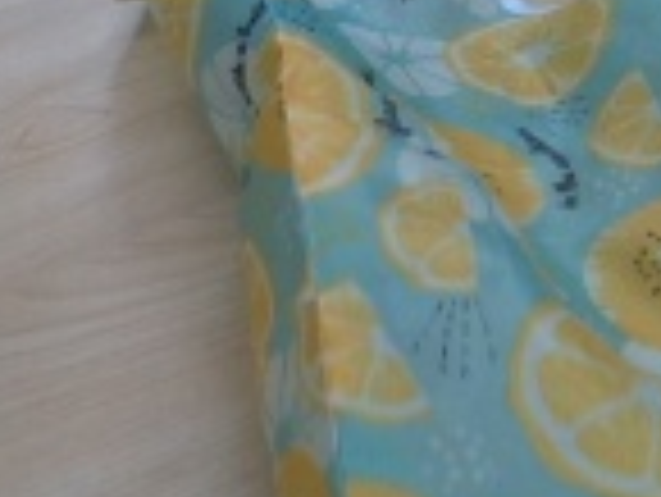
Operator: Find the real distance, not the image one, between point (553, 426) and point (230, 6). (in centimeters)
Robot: 13.3 centimeters
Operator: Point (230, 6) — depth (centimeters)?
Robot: 25.0 centimeters
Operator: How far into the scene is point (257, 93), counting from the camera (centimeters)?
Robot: 23.9 centimeters
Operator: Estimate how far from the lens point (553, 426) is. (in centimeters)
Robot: 17.5 centimeters
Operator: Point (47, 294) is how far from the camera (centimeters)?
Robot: 25.5 centimeters
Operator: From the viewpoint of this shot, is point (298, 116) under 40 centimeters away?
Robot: Yes
